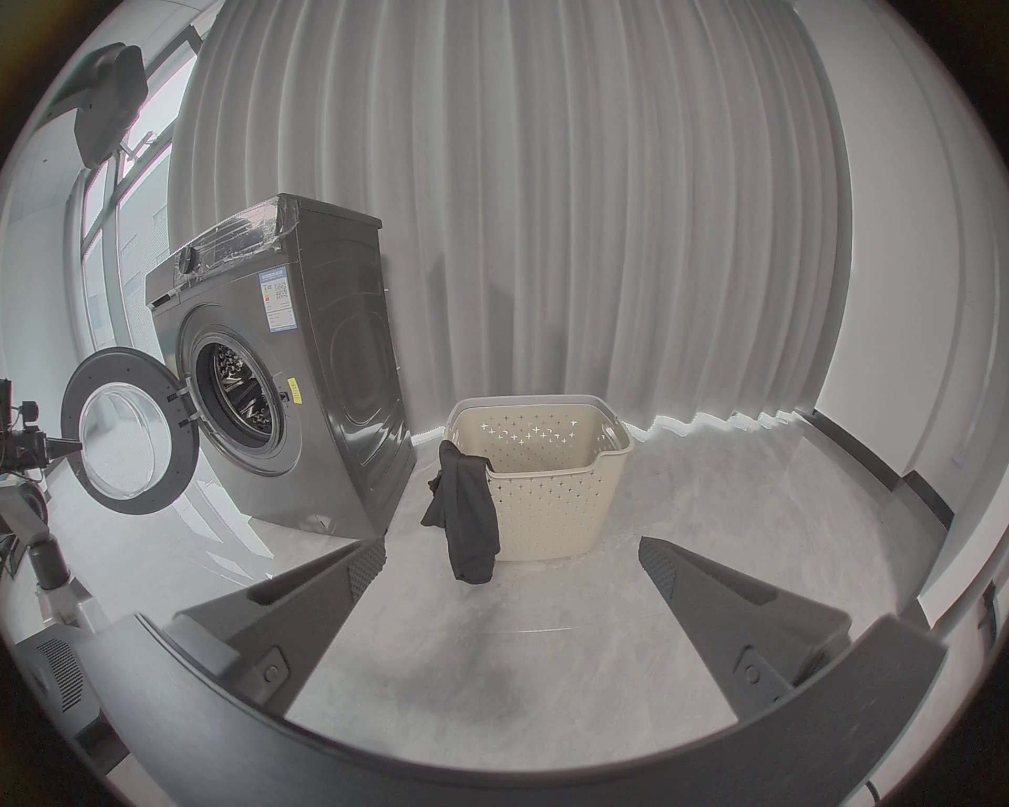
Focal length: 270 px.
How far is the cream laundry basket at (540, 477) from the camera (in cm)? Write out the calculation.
Real size ≈ 41.8 cm
Edge pixels: (537, 395), (543, 559)
Apparent size = √((543 − 537)² + (559 − 395)²) = 164 px
Distance from the camera = focal length × real size ÷ apparent size = 270 × 41.8 ÷ 164 = 68.8 cm
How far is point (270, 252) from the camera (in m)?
0.334
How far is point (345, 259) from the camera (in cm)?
50.9
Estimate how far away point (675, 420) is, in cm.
117.6
